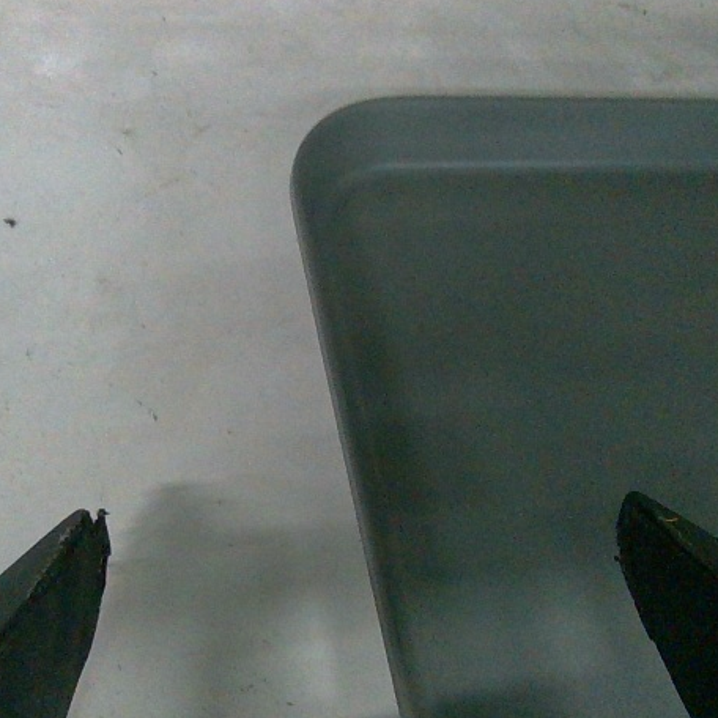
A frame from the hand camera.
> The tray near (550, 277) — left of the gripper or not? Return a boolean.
False
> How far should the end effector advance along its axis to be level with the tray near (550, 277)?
Approximately 7.5 centimetres
